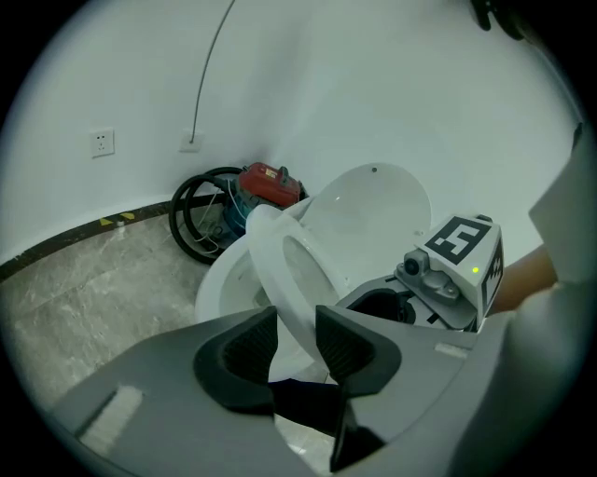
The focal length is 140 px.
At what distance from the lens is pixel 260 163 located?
0.601 meters

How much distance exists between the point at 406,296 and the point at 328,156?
2.661 ft

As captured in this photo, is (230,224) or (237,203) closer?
(237,203)

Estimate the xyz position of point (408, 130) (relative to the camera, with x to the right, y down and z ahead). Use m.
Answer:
(0.534, -0.529, 0.483)

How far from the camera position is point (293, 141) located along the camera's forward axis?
0.798 meters

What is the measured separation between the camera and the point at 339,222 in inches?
17.90

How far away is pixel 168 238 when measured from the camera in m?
0.524

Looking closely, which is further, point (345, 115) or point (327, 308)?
point (345, 115)

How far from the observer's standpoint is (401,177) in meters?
0.362

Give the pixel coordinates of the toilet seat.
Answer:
(279,271)

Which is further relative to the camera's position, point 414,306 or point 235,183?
point 235,183

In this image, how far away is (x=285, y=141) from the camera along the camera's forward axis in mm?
789

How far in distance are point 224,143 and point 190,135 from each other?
165 mm

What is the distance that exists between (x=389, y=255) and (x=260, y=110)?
0.790m

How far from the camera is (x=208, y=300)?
8.47 inches

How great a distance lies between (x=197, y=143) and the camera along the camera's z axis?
43.1 centimetres

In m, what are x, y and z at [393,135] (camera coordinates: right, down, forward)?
(0.469, -0.514, 0.529)

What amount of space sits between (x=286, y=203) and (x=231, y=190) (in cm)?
26.0
